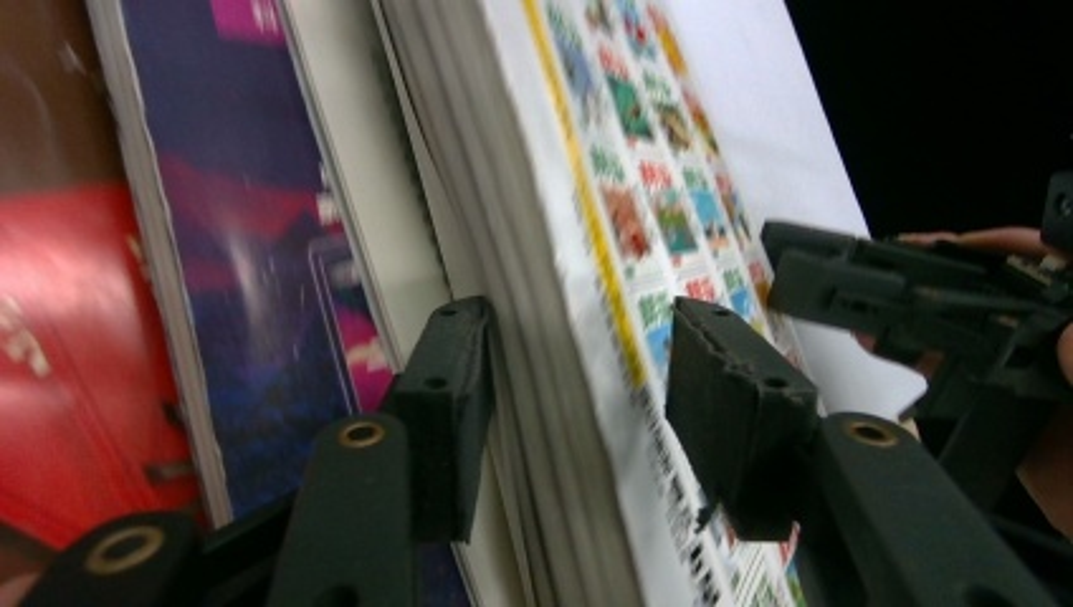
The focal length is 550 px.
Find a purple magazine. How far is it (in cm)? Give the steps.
Position in the image: (292, 357)
Opposite edges: (181, 259), (337, 224)
Apparent size = √((337 − 181)² + (259 − 224)²) = 160 px
True size ≈ 2.9 cm
Depth = focal length × true size / apparent size = 550 × 2.9 / 160 = 10.0 cm
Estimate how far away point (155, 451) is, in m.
0.094
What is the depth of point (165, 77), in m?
0.095
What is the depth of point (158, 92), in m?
0.093
